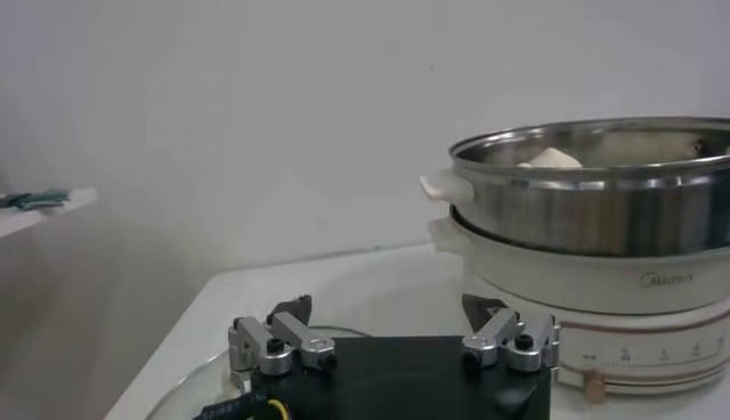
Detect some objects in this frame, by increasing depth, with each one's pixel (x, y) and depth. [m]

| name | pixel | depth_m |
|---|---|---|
| stainless steel steamer pot | [659, 186] | 0.269 |
| white electric cooker | [645, 325] | 0.312 |
| green cloth | [49, 198] | 0.494 |

